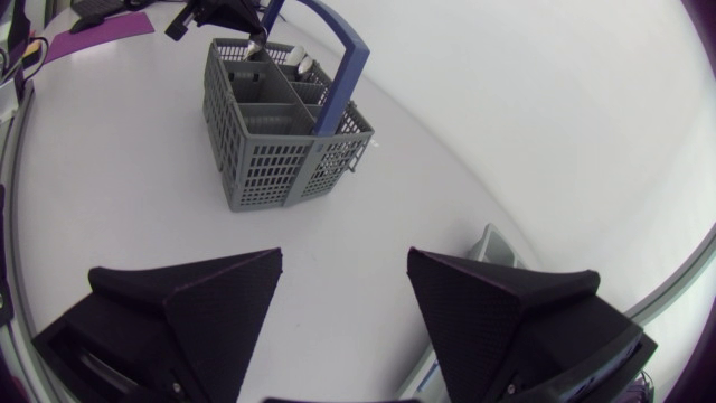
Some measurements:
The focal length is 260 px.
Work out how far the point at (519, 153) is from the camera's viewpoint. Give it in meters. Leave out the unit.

0.565

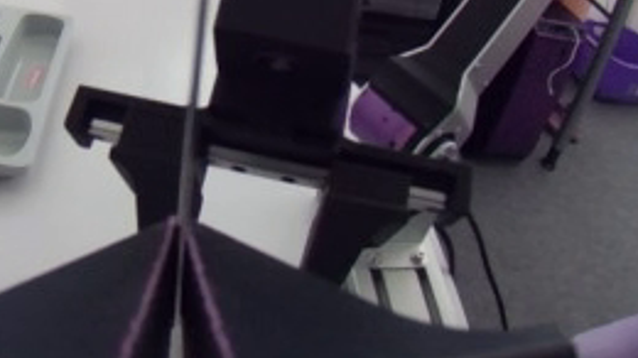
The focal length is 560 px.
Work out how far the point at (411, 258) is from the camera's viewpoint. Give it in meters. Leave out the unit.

0.454

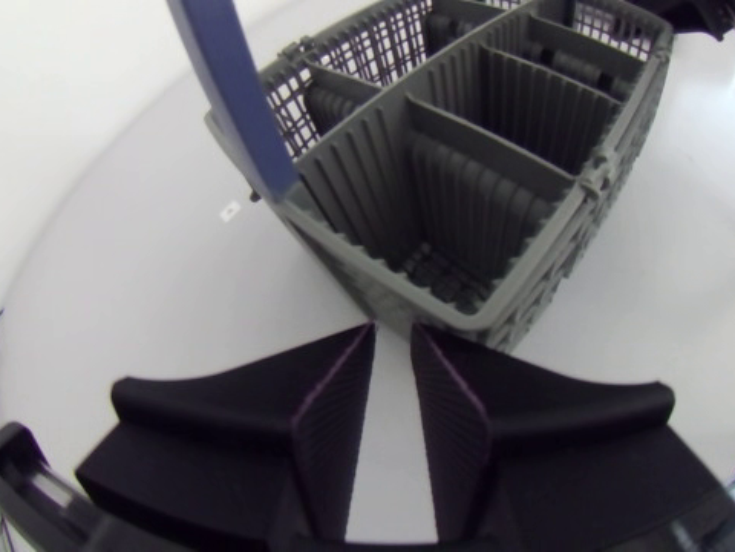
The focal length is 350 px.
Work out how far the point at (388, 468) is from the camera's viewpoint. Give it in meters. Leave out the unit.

0.165

